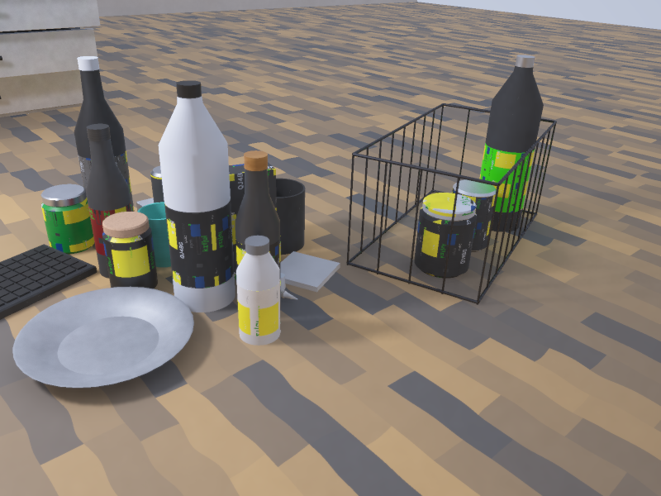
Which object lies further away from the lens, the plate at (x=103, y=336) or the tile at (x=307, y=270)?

the tile

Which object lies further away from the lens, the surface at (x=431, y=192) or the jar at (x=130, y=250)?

the surface at (x=431, y=192)

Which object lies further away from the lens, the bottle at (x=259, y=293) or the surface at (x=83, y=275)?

the surface at (x=83, y=275)

